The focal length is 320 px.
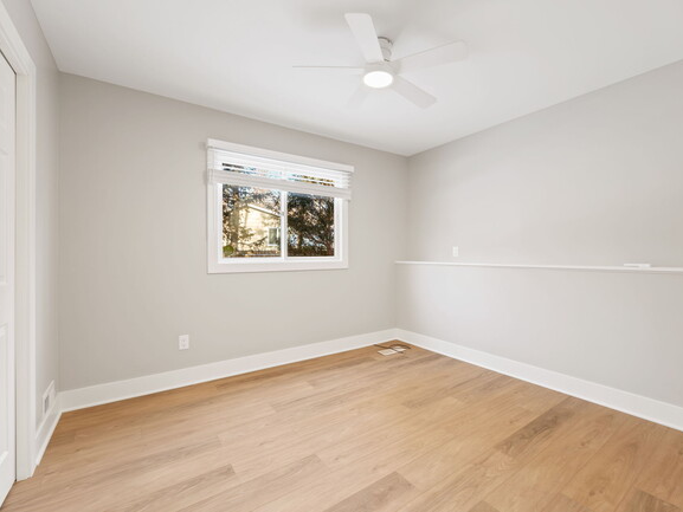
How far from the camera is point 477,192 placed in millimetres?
3467

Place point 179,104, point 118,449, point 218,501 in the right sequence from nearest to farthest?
point 218,501
point 118,449
point 179,104

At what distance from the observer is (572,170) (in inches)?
108

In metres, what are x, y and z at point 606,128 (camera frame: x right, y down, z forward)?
(2.11, -1.02, 2.53)

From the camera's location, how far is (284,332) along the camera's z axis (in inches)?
131

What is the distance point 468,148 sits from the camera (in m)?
3.57

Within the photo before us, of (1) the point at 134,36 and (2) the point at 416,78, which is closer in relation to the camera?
(1) the point at 134,36

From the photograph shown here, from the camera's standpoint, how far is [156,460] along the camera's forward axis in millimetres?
1797

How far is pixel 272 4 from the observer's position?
1745 mm

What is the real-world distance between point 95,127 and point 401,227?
10.8 feet

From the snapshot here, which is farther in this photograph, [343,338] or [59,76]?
[343,338]

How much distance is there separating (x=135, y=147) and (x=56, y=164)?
1.75 feet

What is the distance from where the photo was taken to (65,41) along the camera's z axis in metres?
2.05

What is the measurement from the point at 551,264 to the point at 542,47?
1.72 metres

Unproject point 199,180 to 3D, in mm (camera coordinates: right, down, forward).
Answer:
(-1245, -667, 2860)

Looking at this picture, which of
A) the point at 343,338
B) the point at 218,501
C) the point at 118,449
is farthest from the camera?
the point at 343,338

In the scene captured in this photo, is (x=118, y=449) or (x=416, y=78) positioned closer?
(x=118, y=449)

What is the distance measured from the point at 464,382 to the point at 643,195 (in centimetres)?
200

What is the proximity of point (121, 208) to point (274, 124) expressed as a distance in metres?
1.58

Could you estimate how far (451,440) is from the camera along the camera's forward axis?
1967 mm

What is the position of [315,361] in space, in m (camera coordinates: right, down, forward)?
(-0.27, 1.11, 3.41)

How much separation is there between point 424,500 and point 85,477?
5.57 ft

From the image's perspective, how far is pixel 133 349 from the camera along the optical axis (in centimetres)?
259
